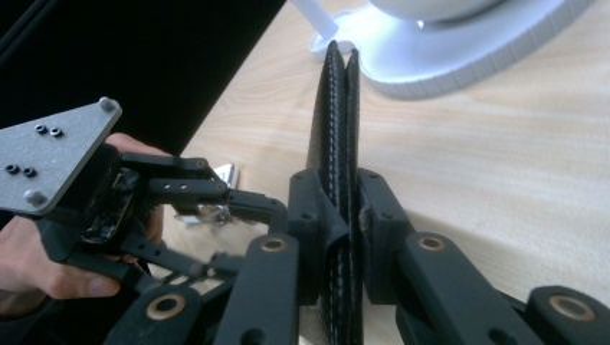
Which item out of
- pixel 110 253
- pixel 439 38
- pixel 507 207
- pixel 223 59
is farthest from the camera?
pixel 223 59

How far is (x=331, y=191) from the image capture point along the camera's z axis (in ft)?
0.306

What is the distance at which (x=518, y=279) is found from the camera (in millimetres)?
123

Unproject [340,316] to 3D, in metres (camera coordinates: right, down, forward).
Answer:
(0.009, 0.037, 0.079)

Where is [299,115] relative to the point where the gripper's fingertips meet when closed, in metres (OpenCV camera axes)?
(-0.013, -0.062, 0.197)

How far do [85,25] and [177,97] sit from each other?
334 millimetres

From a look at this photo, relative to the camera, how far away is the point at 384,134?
21.6 cm

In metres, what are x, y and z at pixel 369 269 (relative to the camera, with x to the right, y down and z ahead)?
(0.016, 0.024, 0.079)

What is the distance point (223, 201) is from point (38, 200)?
0.092 meters

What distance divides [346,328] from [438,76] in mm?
167

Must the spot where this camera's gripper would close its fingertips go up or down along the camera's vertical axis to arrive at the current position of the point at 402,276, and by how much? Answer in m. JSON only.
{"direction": "down", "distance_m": 0.017}

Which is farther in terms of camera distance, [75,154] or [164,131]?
[164,131]

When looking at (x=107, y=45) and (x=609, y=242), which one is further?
(x=107, y=45)

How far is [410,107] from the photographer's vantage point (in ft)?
0.697

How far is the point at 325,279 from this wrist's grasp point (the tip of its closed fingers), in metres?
0.037

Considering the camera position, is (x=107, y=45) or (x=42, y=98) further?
(x=107, y=45)

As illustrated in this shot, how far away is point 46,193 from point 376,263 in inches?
5.82

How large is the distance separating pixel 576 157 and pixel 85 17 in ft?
4.103

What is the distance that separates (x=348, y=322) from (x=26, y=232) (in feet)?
0.640

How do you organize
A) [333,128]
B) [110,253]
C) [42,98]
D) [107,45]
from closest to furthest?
[333,128] → [110,253] → [42,98] → [107,45]

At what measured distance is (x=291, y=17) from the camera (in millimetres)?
494

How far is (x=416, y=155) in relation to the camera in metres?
0.188

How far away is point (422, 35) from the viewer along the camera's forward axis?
0.224 m

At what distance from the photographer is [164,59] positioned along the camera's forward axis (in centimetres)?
109.9

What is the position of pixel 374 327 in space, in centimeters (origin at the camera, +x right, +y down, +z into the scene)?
(3.4, 7.4, 14.9)

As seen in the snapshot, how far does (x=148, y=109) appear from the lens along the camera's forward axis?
1089 millimetres

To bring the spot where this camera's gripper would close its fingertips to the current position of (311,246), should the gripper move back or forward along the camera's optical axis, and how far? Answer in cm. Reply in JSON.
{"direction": "back", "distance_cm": 3.6}
